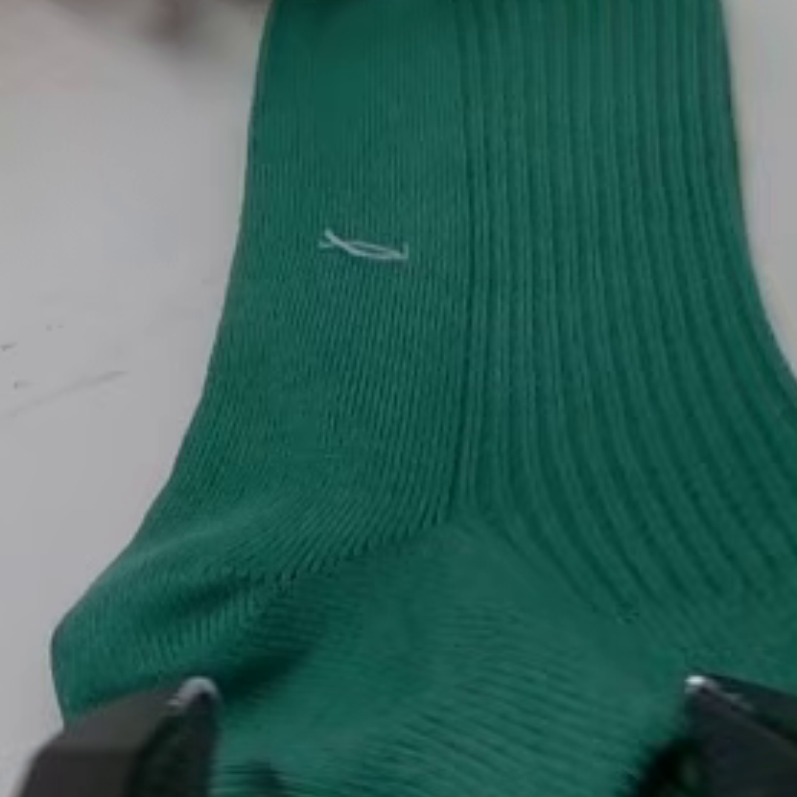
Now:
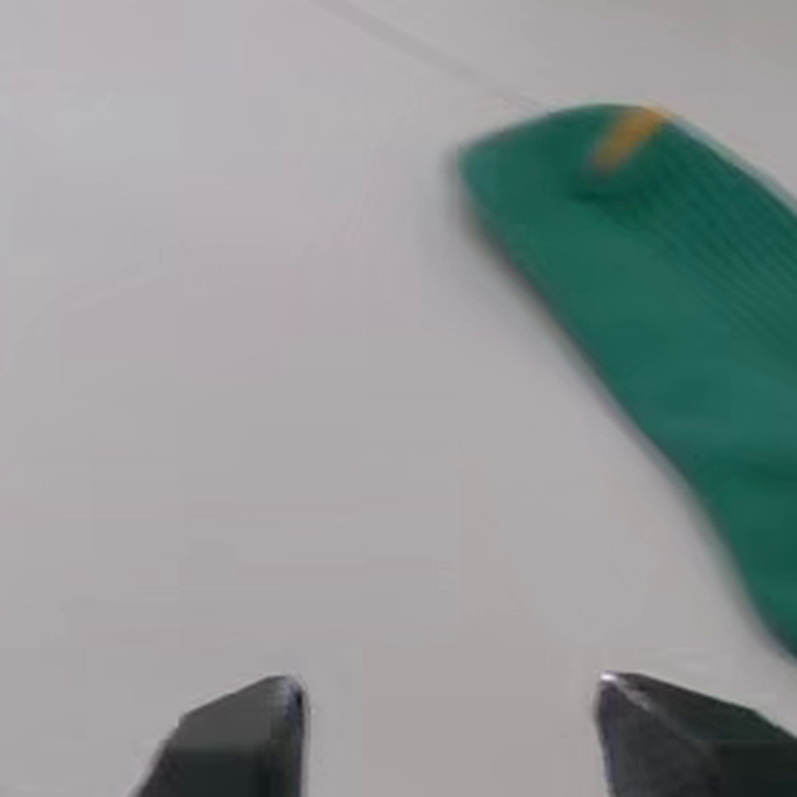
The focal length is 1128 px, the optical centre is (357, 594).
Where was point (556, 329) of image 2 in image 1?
out of view
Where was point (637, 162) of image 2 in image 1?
out of view
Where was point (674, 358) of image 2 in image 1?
out of view
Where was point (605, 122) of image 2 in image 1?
out of view
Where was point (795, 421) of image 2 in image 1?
out of view
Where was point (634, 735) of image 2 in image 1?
on the gripper
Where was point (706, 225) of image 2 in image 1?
out of view
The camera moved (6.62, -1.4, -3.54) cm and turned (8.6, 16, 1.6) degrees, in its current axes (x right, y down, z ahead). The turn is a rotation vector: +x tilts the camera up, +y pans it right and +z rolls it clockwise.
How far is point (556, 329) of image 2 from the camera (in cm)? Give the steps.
Match in image 1: out of view, so can't triangulate
Estimated depth ≈ 27.4 cm
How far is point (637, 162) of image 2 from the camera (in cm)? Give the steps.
Match in image 1: out of view, so can't triangulate
Estimated depth ≈ 29.6 cm
